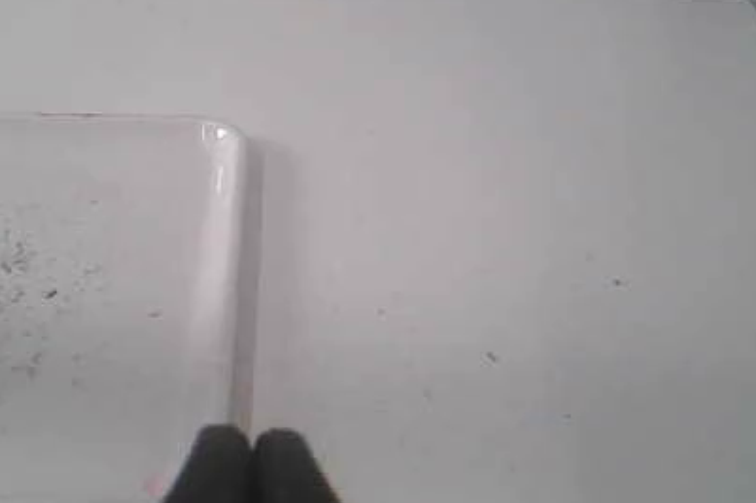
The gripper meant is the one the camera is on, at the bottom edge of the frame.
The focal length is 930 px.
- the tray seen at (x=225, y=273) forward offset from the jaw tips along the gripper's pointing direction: 11 in.
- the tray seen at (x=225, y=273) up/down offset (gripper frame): Down 3 in.
